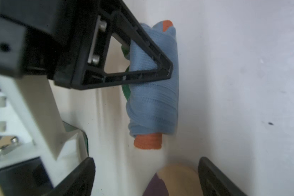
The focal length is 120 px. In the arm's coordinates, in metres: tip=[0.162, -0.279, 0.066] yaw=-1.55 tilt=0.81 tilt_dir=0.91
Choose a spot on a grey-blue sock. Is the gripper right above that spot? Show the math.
Grey-blue sock: at (154, 93)
Going straight down, the gripper lands at: (177, 142)
Gap right in the picture ≈ 0.002 m
Gap up in the picture ≈ 0.054 m
Picture right, in the arm's axes = (cos(yaw), sin(yaw)) = (cos(-1.55), sin(-1.55)) = (0.021, -1.000)
Picture up, in the arm's axes = (-sin(yaw), cos(yaw)) = (1.000, 0.021)
Move = gap right * picture right + gap up * picture up = 0.002 * (0.021, -1.000) + 0.054 * (1.000, 0.021) = (0.054, -0.001) m
New position = tip + move = (0.162, -0.279) + (0.054, -0.001) = (0.216, -0.280) m
Distance to move = sqrt(0.054^2 + (-0.001)^2) = 0.054 m
Lined up (within 0.02 m)? 0.054 >= 0.02, so no
